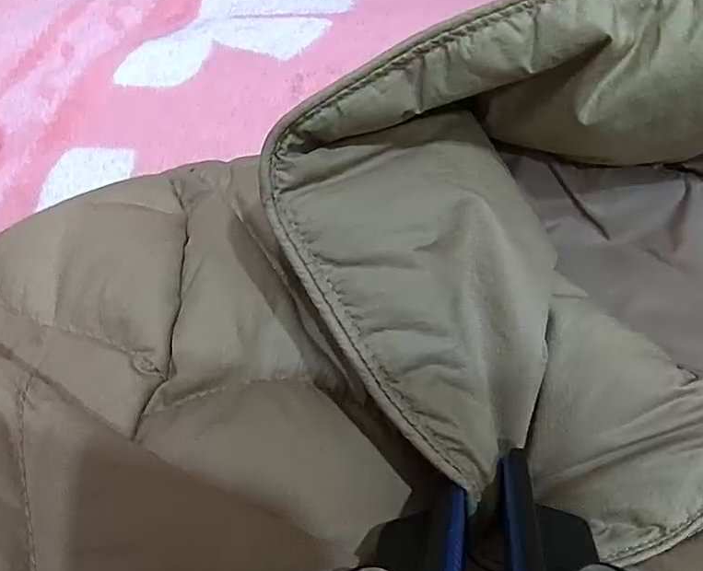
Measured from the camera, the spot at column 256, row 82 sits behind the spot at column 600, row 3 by 11 cm.
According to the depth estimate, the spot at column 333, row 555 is 9 cm from the camera.
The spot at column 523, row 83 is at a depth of 11 cm.
